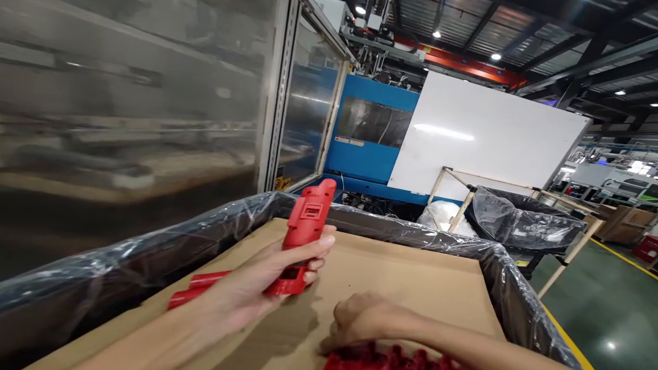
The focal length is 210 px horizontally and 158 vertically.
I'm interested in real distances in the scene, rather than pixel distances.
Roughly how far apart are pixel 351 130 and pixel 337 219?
4.328 feet

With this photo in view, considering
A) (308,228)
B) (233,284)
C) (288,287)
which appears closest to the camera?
(233,284)

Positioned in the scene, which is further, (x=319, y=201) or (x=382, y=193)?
(x=382, y=193)

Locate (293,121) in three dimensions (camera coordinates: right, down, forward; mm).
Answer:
(-207, -559, 1657)

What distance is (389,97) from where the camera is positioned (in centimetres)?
141.8

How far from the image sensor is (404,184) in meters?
1.592

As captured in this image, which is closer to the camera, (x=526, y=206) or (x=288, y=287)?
(x=288, y=287)

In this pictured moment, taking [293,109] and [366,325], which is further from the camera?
[293,109]

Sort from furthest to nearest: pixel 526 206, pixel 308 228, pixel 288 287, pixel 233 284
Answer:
pixel 526 206 → pixel 308 228 → pixel 288 287 → pixel 233 284

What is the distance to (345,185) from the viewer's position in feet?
5.964

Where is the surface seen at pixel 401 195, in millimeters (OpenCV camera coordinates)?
(542, 115, 1630)

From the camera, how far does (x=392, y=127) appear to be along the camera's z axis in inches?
61.10

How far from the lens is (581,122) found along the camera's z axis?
950mm

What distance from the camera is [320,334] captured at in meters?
0.326

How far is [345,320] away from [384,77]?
206.8 centimetres

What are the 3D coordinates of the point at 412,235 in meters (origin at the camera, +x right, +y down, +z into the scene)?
(0.199, 0.173, 0.509)

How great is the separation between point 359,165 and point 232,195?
0.963 metres

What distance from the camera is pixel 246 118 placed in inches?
51.18

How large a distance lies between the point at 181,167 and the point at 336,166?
3.572 ft

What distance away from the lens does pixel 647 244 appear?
223.7 centimetres

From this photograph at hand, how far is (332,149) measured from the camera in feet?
5.560

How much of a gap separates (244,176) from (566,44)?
10.907m

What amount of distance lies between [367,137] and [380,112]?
268 millimetres
